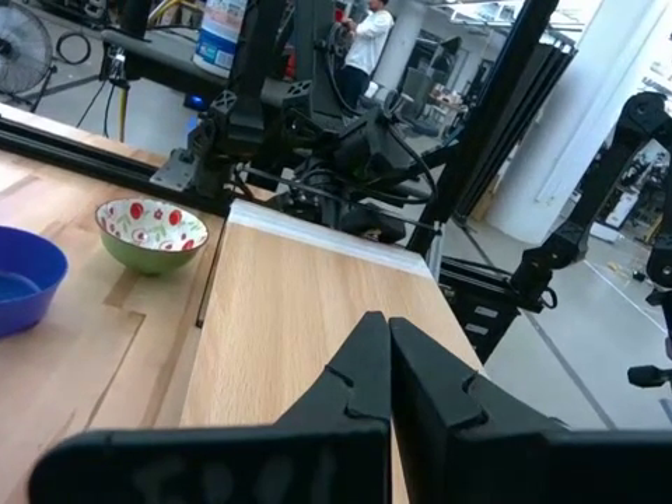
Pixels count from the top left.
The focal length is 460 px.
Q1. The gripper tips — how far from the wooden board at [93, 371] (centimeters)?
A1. 35.5 centimeters

